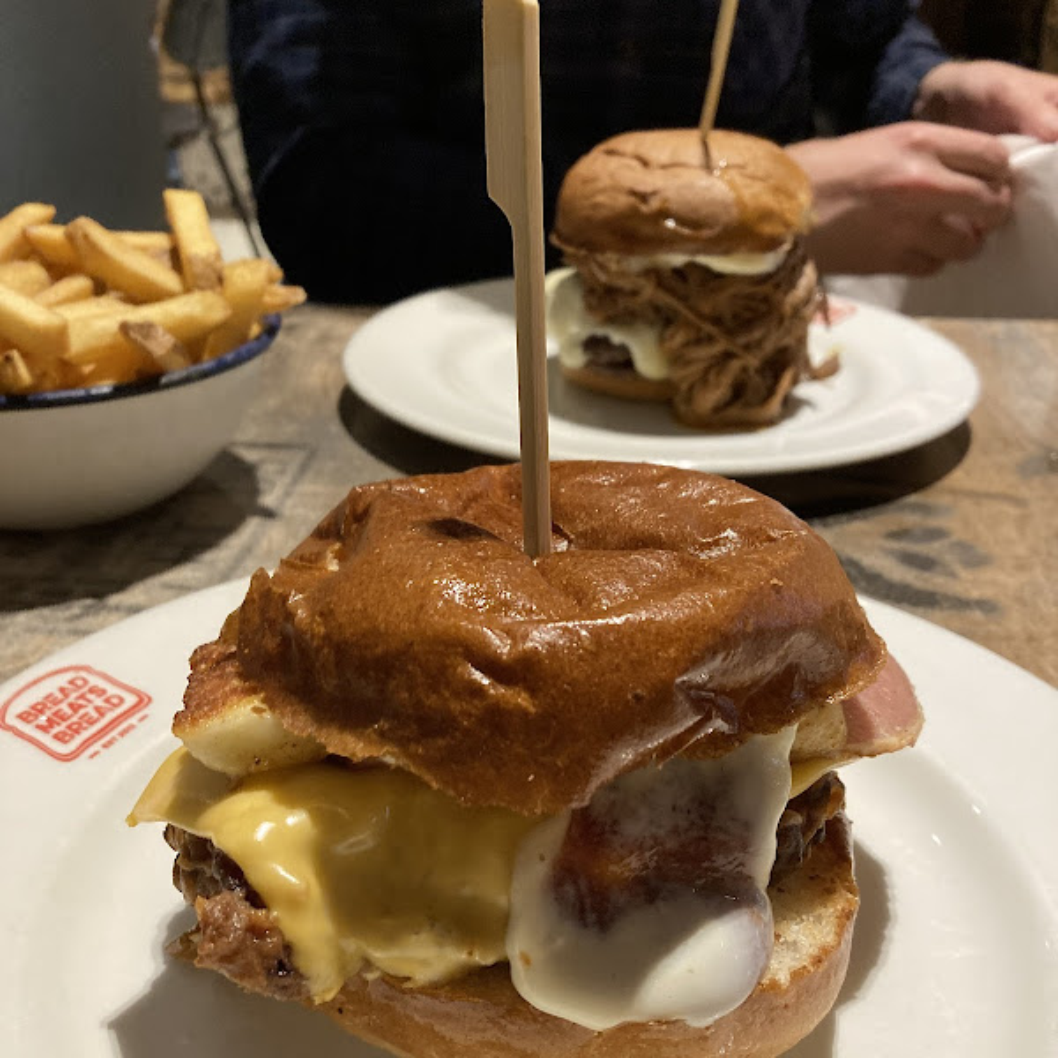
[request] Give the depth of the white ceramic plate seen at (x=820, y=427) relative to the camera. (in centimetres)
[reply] around 60.3cm
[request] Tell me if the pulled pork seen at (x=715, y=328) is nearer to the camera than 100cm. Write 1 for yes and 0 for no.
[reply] 1
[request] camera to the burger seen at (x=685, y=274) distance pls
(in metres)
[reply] around 0.616m
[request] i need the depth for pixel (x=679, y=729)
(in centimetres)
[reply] around 34.5cm
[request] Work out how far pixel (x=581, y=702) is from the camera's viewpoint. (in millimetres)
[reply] around 341mm
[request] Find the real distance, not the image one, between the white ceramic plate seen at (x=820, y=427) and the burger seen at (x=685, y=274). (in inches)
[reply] around 2.9in
